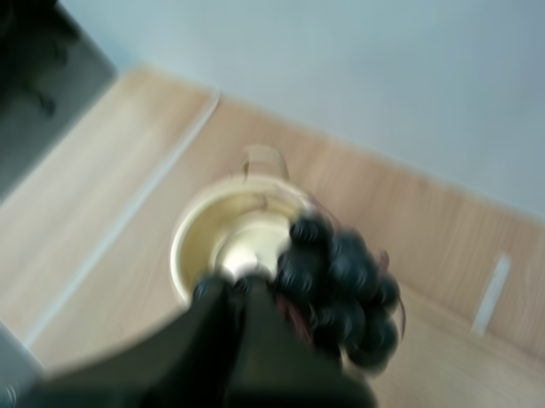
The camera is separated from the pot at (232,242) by 41 centimeters.
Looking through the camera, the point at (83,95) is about 173 centimeters away.
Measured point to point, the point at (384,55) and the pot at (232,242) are 26 centimeters apart.
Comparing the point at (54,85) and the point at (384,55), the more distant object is the point at (54,85).
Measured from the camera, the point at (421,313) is 34 centimeters away.
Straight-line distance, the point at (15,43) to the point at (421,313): 269 centimeters.
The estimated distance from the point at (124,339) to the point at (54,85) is 194 centimeters.
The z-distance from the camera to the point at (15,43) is 204 centimeters.
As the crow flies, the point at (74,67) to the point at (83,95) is 25 centimeters.
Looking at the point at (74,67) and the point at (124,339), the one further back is the point at (74,67).
